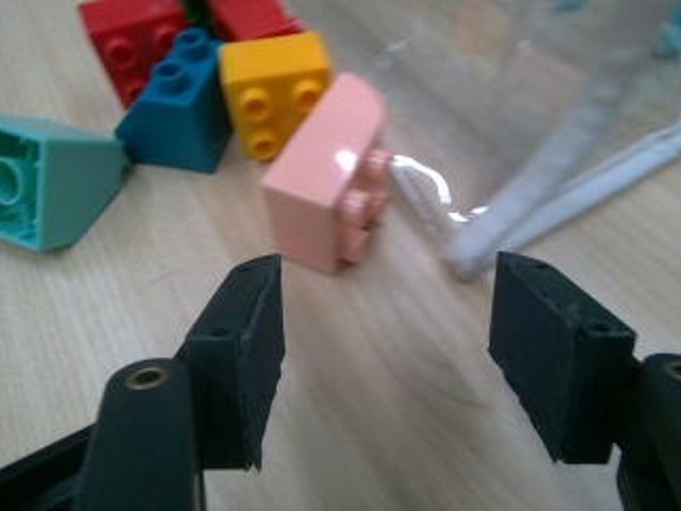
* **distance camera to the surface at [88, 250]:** 14 centimetres
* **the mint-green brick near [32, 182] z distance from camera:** 13 centimetres
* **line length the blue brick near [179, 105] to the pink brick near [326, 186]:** 6 centimetres
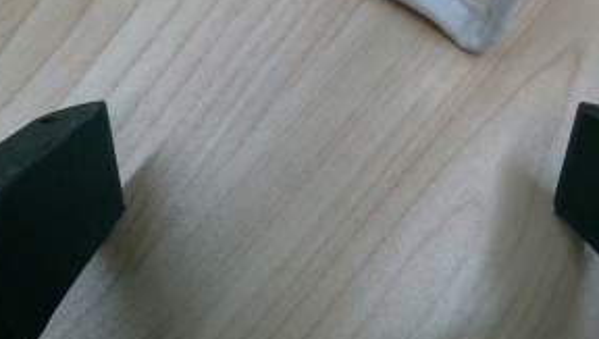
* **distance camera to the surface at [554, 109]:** 10 centimetres
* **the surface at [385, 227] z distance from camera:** 9 centimetres
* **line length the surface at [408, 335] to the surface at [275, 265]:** 3 centimetres
